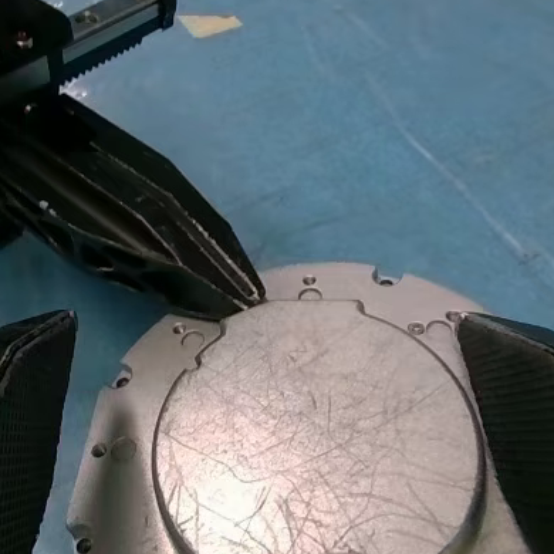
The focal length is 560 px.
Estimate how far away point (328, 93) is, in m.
0.241
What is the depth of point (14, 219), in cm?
13.8
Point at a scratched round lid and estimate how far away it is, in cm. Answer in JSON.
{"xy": [284, 462], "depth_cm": 9.1}
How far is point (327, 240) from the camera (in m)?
0.190
